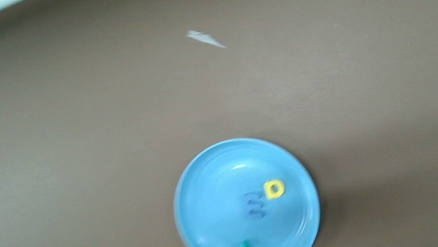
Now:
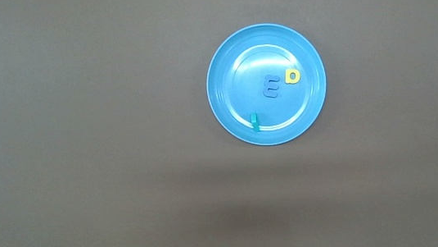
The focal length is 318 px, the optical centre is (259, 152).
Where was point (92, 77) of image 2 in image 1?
[66, 238]
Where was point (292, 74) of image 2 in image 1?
[274, 186]
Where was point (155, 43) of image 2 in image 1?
[118, 187]
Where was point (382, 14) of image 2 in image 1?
[366, 84]
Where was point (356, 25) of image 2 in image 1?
[336, 106]
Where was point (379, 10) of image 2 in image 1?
[360, 80]
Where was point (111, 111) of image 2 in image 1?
out of view
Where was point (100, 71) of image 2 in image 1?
[72, 230]
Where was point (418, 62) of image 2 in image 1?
[434, 129]
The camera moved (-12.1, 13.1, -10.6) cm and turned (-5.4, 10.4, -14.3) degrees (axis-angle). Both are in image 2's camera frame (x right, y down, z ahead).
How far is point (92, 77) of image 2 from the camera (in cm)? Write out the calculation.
Same point in image 1: (66, 238)
Lens distortion: small
With the camera's turn undone = (66, 238) rotated by (5.4, -10.4, 14.3) degrees = (-34, 153)
Parallax in x = -34 - 92 = -126 px
Pixels from centre = -34 - 259 = -293 px
Depth = (focal length * move right - pixels from centre * move ahead) / parallax = (318 * (-12.1) - (-293) * (-10.6)) / (-126) = (-3847.8 - 3105.8) / (-126) = -6953.6 / (-126) = 55.2 cm
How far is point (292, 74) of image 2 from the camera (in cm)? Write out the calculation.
Same point in image 1: (274, 186)
Lens distortion: small
With the camera's turn undone = (274, 186) rotated by (5.4, -10.4, 14.3) degrees = (211, 152)
Parallax in x = 211 - 292 = -81 px
Pixels from centre = 211 - 259 = -48 px
Depth = (focal length * move right - pixels from centre * move ahead) / parallax = (318 * (-12.1) - (-48) * (-10.6)) / (-81) = (-3847.8 - 508.8) / (-81) = -4356.6 / (-81) = 53.8 cm
